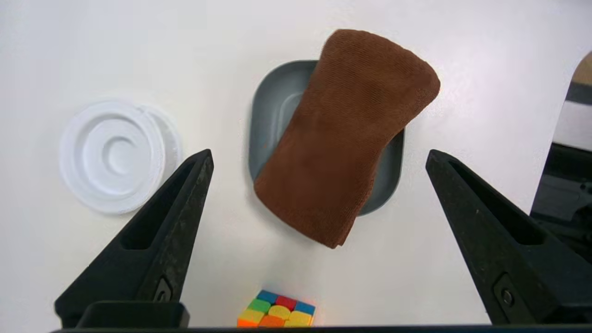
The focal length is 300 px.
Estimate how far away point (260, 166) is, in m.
0.28
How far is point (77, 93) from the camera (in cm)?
31.6
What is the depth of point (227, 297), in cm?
29.7
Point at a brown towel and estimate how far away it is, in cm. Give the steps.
Location: (373, 84)
Endpoints: (284, 221), (396, 44)
Apparent size = √((396 − 284)² + (221 − 44)²) = 209 px
Actual size ≈ 16.0 cm
Distance from the camera = focal length × actual size / apparent size = 300 × 16.0 / 209 = 23.0 cm
